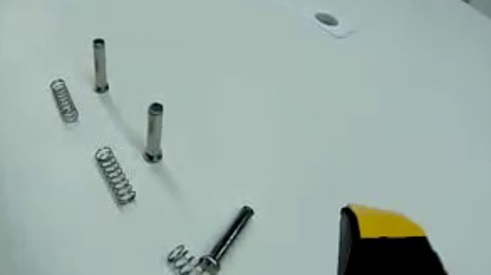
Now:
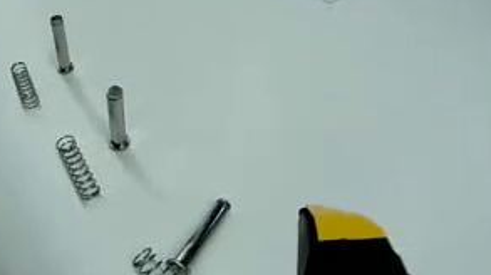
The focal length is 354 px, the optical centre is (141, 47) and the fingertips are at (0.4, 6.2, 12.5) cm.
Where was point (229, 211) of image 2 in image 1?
[252, 216]
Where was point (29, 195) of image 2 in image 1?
[68, 199]
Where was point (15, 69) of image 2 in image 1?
[55, 86]
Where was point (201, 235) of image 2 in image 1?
[230, 236]
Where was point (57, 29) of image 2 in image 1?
[98, 51]
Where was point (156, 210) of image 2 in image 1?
[186, 215]
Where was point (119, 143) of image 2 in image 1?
[153, 155]
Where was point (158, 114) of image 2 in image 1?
[187, 132]
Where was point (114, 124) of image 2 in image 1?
[151, 138]
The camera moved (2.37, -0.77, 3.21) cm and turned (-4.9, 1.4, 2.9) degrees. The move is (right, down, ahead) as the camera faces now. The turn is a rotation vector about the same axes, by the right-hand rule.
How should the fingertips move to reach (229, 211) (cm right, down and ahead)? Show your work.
Same point in image 1: (252, 216)
Lens distortion: too large to triangulate
Depth by eye ≈ 21.8 cm
Right of the camera ≈ 5.9 cm
Down from the camera ≈ 11.1 cm
Offset = (right, down, depth) - fingertips = (5.9, 11.1, 21.8) - (0.4, 6.2, 12.5) = (5.5, 4.9, 9.3) cm
Would the fingertips close on that exact spot? no
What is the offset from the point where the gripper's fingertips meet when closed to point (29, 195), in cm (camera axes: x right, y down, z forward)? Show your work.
Same point in image 1: (68, 199)
Lens distortion: too large to triangulate
Depth by eye ≈ 22.9 cm
Right of the camera ≈ -8.0 cm
Down from the camera ≈ 10.6 cm
Offset = (right, down, depth) - fingertips = (-8.0, 10.6, 22.9) - (0.4, 6.2, 12.5) = (-8.4, 4.4, 10.4) cm
Would the fingertips close on that exact spot? no
